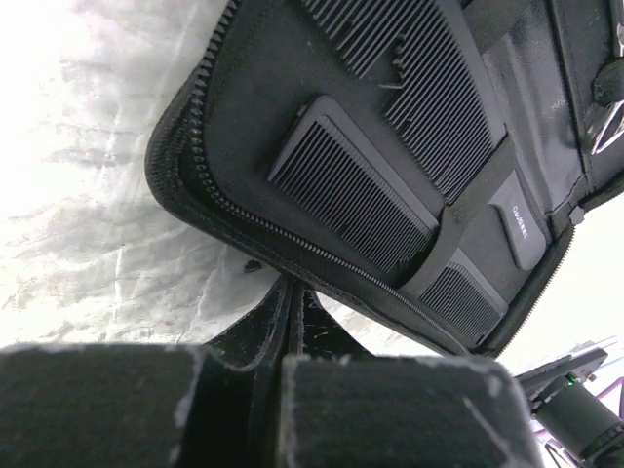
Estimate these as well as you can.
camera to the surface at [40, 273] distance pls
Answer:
0.105 metres, roughly.
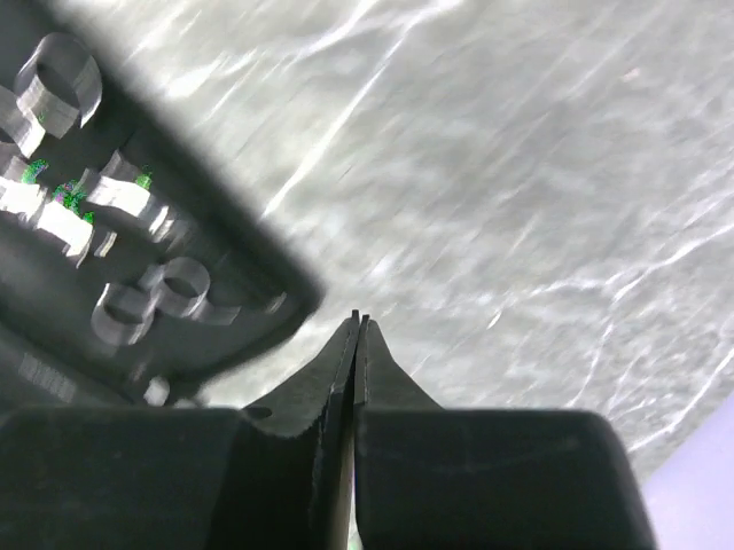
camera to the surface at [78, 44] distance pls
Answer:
0.173 metres, roughly.
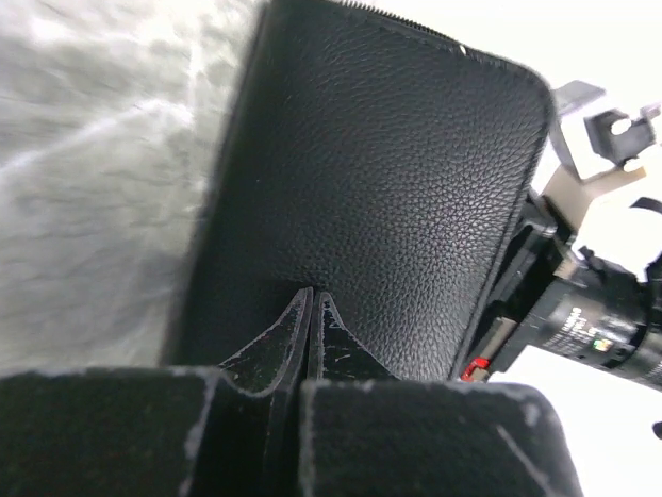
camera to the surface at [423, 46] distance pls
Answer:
0.151 metres, roughly.
